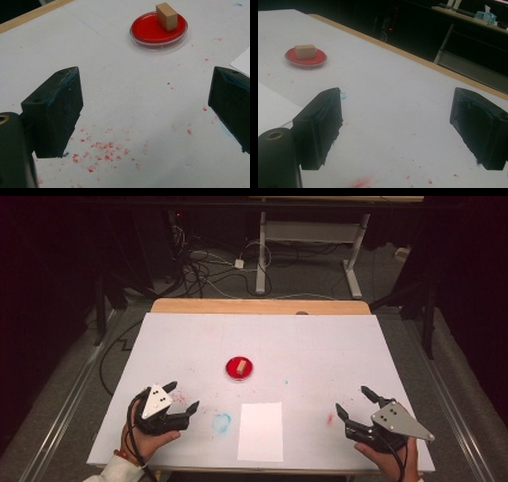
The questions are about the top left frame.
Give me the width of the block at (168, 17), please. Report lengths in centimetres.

My estimate is 2 centimetres.

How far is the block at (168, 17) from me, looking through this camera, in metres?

Looks like 0.23 metres.

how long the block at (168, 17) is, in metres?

Estimated 0.04 metres.

